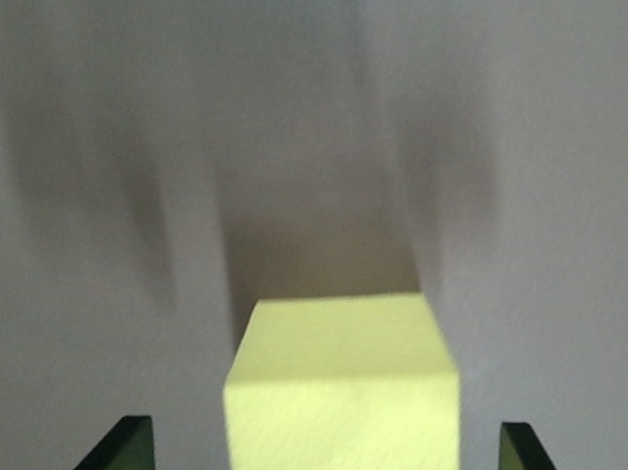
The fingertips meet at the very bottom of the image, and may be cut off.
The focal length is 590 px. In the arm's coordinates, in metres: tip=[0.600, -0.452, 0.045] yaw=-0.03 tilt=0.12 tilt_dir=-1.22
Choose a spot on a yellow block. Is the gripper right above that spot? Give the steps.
Yellow block: at (345, 388)
Spot straight below the gripper: (327, 451)
Gap right in the image ≈ 0.005 m
Gap up in the image ≈ 0.025 m
Image right, in the arm's axes = (cos(yaw), sin(yaw)) = (cos(-0.03), sin(-0.03)) = (1.000, -0.030)
Image up, in the arm's axes = (-sin(yaw), cos(yaw)) = (0.030, 1.000)
Move = gap right * image right + gap up * image up = 0.005 * (1.000, -0.030) + 0.025 * (0.030, 1.000) = (0.006, 0.025) m
Goal = tip + move = (0.600, -0.452) + (0.006, 0.025) = (0.606, -0.427) m
Length of the move = sqrt(0.006^2 + 0.025^2) = 0.026 m
Lined up (within 0.02 m)? 0.026 >= 0.02, so no
